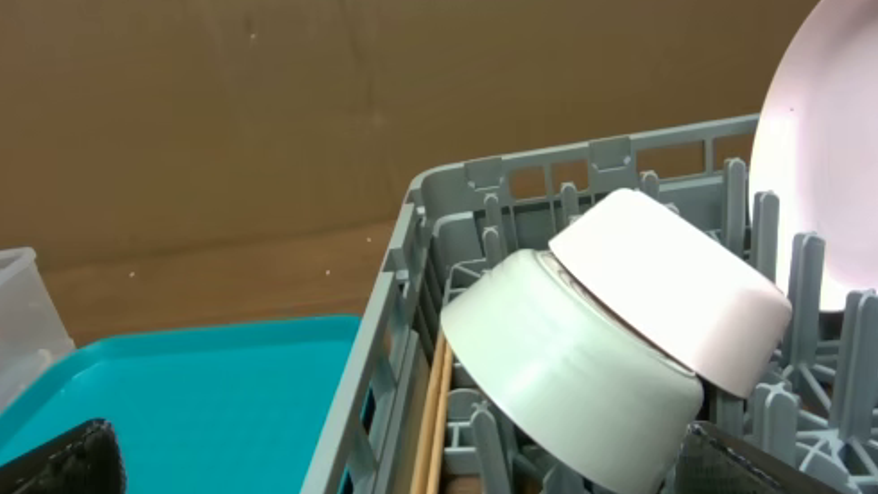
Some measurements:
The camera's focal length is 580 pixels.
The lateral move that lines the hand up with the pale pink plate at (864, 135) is 25.1 centimetres to the right.
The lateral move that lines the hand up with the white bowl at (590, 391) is 7.0 centimetres to the right.
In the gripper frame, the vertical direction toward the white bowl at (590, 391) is down.
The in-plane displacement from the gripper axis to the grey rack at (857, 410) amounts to 20.2 centimetres to the right and 10.2 centimetres down.
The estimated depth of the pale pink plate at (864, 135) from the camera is 31.0 centimetres.
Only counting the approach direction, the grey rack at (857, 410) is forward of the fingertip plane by 12.8 centimetres.
